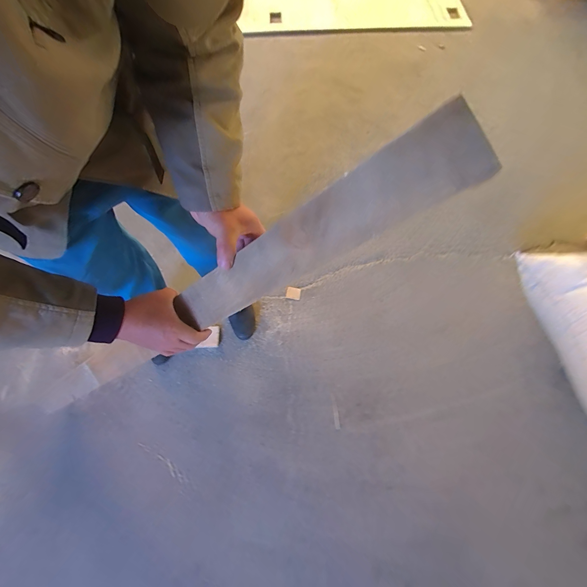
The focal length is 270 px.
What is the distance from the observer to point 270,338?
3.517 ft

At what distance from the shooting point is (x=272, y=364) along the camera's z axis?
1034 millimetres

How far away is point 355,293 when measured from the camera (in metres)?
1.145

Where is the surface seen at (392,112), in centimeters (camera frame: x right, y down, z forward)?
(58.5, -106.9, 158.9)

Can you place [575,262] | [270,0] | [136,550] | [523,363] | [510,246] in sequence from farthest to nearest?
[270,0] > [510,246] > [523,363] > [575,262] > [136,550]

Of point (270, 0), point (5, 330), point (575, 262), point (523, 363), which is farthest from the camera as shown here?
point (270, 0)

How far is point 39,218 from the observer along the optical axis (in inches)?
16.85

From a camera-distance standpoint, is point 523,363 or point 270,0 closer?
point 523,363

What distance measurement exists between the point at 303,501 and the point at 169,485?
444 millimetres

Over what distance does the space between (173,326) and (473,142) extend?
45.2 centimetres

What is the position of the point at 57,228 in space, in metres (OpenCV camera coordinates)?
(-0.412, -0.114, 0.470)

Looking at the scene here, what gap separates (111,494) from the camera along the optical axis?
2.909ft

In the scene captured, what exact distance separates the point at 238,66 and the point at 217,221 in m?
0.189

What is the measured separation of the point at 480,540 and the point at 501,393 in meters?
0.480

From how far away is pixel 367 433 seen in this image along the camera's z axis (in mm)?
965

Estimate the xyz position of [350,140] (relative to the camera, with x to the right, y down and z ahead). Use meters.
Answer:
(0.321, -0.855, 1.503)

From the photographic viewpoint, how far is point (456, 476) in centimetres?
91.7

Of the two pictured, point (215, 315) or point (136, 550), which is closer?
point (215, 315)

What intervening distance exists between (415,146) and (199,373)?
100.5 cm

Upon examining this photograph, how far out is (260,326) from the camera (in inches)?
42.89

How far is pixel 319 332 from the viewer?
1.078 metres

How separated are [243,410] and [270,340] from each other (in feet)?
0.894

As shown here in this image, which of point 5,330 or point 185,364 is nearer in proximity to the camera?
point 5,330
